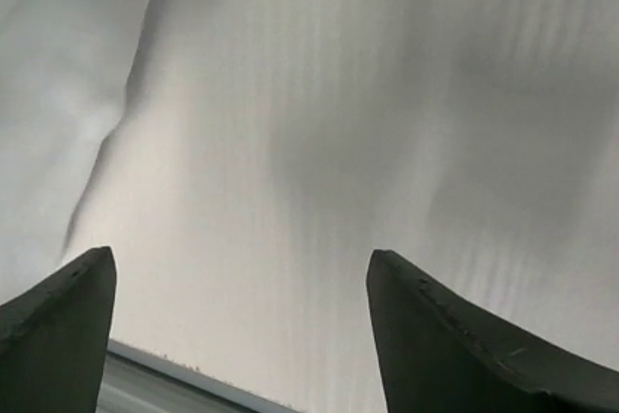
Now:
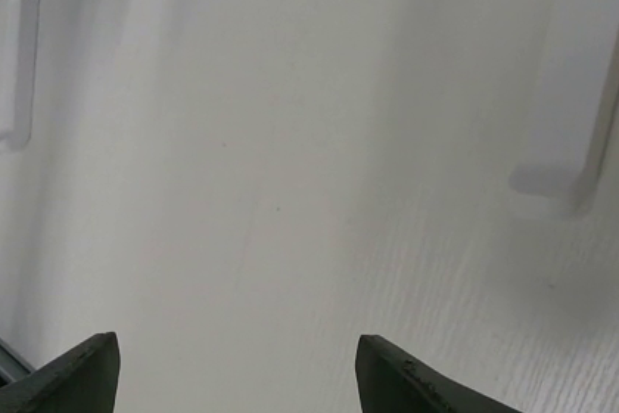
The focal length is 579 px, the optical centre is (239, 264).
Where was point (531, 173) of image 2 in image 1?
out of view
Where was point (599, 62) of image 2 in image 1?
out of view
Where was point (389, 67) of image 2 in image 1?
out of view
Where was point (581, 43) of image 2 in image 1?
out of view
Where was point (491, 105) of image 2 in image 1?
out of view
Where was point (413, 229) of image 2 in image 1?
out of view
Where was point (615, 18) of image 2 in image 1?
out of view
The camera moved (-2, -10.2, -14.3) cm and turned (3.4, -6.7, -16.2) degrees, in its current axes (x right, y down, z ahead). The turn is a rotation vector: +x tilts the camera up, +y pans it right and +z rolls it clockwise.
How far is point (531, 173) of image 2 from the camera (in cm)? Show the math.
In image 1: out of view, so can't triangulate
Estimated depth ≈ 25.0 cm
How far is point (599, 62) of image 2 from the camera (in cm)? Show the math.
In image 1: out of view, so can't triangulate
Estimated depth ≈ 23.3 cm
